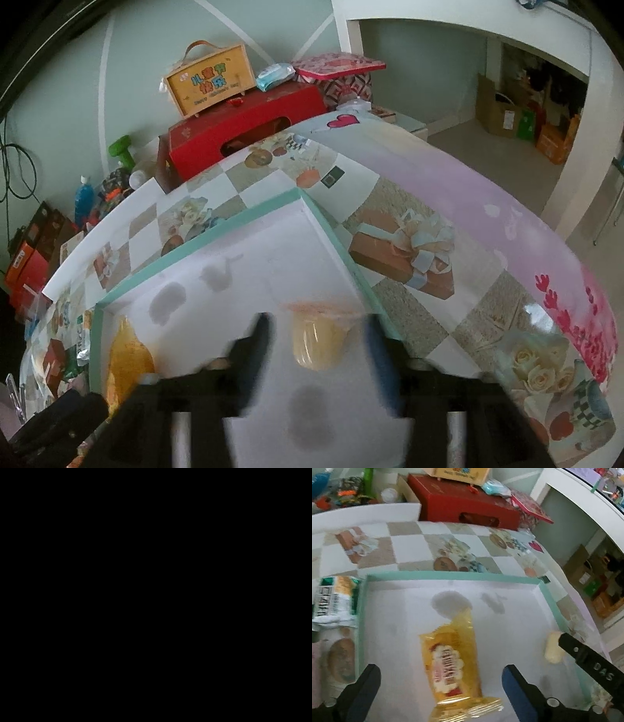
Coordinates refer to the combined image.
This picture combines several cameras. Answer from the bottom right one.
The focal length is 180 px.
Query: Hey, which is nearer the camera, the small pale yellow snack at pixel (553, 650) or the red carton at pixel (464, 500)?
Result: the small pale yellow snack
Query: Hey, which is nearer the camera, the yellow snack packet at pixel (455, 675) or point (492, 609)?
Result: the yellow snack packet at pixel (455, 675)
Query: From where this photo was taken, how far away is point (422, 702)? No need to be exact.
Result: About 15cm from the camera.
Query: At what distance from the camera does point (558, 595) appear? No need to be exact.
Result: 33cm from the camera.
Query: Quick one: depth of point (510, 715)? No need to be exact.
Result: 17cm from the camera.
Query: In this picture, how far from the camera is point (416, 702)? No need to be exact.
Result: The camera is 15cm from point (416, 702).
